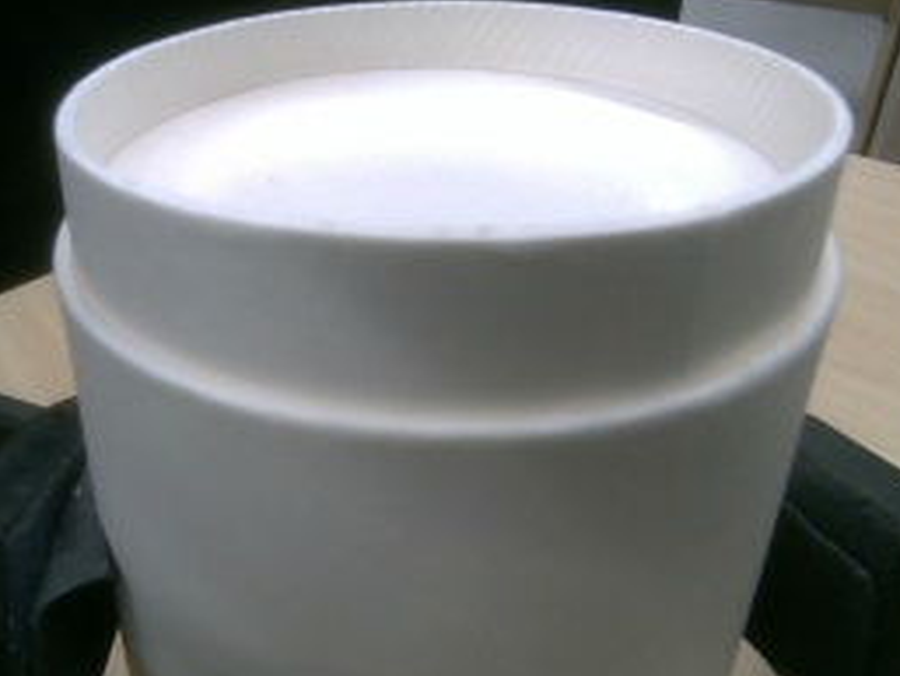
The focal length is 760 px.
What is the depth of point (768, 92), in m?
0.07
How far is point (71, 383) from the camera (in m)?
0.38
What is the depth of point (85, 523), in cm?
7.5
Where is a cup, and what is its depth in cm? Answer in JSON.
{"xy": [450, 257], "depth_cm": 4.1}
